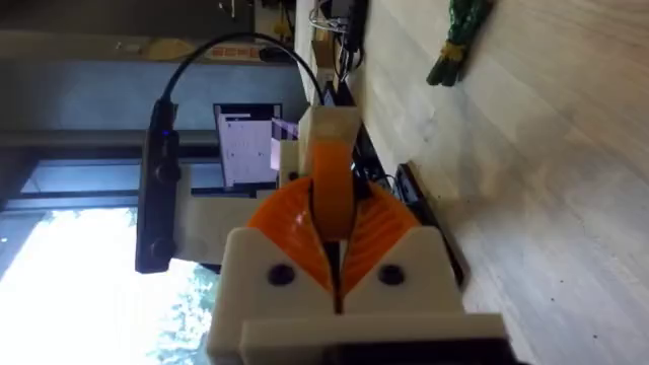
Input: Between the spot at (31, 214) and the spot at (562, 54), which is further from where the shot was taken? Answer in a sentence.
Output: In this photo, of the spot at (562, 54) and the spot at (31, 214), the more distant one is the spot at (31, 214).
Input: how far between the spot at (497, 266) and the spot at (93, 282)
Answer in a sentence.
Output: The straight-line distance between the spot at (497, 266) and the spot at (93, 282) is 3707 mm.
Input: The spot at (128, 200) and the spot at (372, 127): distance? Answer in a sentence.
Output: The Euclidean distance from the spot at (128, 200) to the spot at (372, 127) measures 3230 mm.
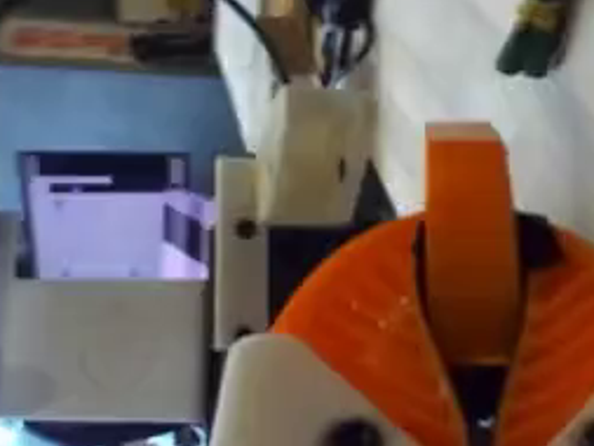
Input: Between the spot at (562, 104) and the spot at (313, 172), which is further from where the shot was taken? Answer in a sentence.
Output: In this photo, of the spot at (313, 172) and the spot at (562, 104), the more distant one is the spot at (562, 104).
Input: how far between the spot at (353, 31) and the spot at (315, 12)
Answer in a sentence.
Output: The straight-line distance between the spot at (353, 31) and the spot at (315, 12) is 217 mm.
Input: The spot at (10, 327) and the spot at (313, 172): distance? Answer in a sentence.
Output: The Euclidean distance from the spot at (10, 327) to the spot at (313, 172) measures 136 mm.
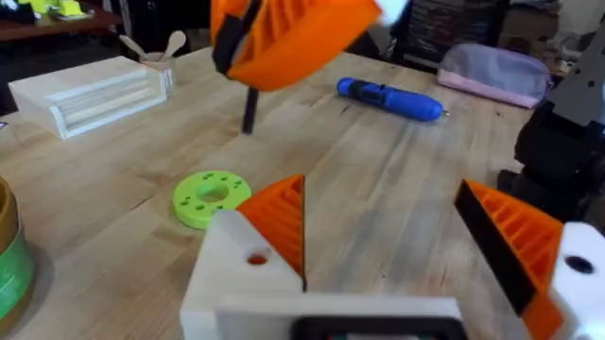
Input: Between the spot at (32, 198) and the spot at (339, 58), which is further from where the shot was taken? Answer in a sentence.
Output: In this photo, of the spot at (339, 58) and the spot at (32, 198), the more distant one is the spot at (339, 58).
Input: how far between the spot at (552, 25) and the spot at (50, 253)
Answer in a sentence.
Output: The straight-line distance between the spot at (552, 25) and the spot at (50, 253) is 2026 mm.
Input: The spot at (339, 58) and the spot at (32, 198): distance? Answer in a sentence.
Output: The Euclidean distance from the spot at (339, 58) to the spot at (32, 198) measures 749 mm.
